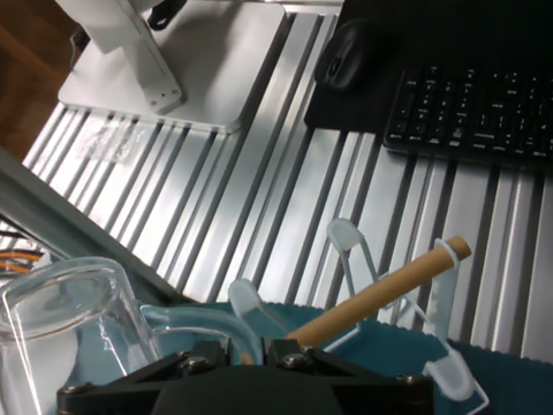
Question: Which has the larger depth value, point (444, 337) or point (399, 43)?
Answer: Point (399, 43)

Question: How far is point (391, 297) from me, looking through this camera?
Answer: Around 305 millimetres

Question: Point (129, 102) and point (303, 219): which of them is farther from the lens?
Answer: Point (129, 102)

